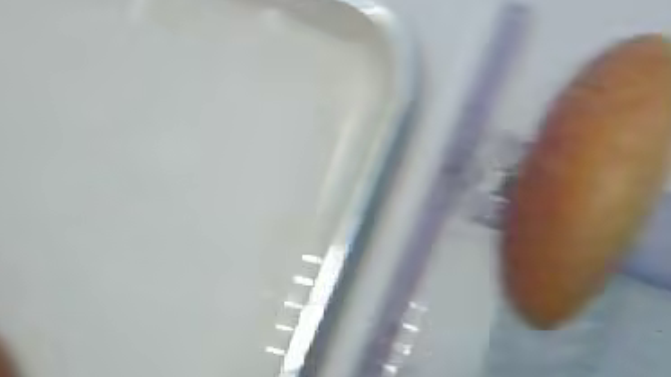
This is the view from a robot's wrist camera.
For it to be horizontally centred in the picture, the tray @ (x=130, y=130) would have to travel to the right.
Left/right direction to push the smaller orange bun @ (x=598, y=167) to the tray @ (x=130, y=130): left.
